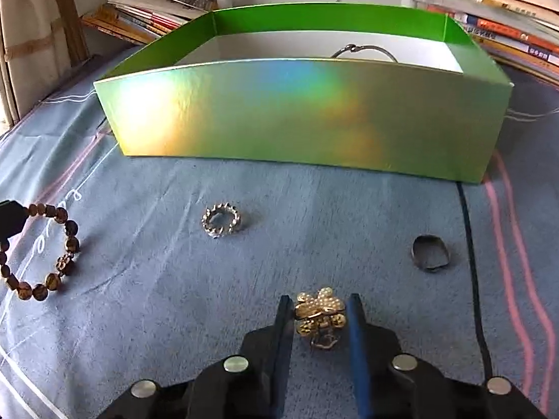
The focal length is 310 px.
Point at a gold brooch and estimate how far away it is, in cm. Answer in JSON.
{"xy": [321, 317], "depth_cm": 12.2}
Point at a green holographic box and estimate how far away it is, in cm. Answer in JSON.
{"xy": [248, 82], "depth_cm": 15.8}
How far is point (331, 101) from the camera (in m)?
0.16
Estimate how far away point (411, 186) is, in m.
0.19
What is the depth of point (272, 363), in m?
0.08
